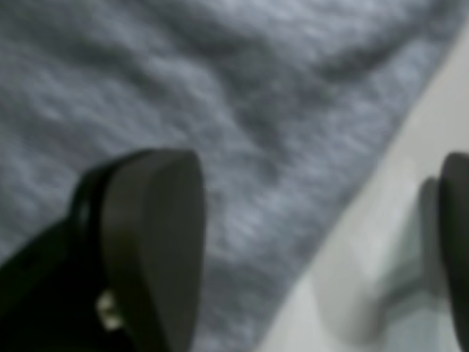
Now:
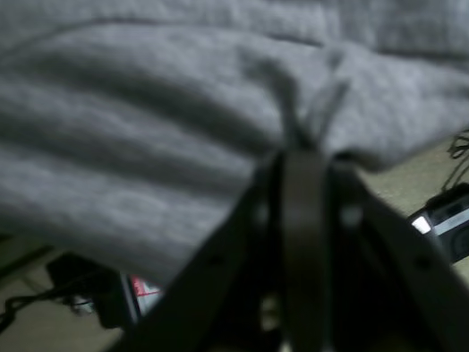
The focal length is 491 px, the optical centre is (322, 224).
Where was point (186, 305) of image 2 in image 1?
on the gripper
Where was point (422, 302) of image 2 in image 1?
on the gripper
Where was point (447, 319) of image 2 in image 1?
on the gripper
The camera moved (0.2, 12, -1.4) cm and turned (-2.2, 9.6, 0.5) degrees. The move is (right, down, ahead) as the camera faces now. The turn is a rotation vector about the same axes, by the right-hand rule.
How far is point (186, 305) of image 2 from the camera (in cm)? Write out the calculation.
Same point in image 1: it moves with the camera, so can't triangulate
Depth by eye: about 7.4 cm
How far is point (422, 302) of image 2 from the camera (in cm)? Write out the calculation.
Same point in image 1: it moves with the camera, so can't triangulate
Depth by eye: about 7.3 cm
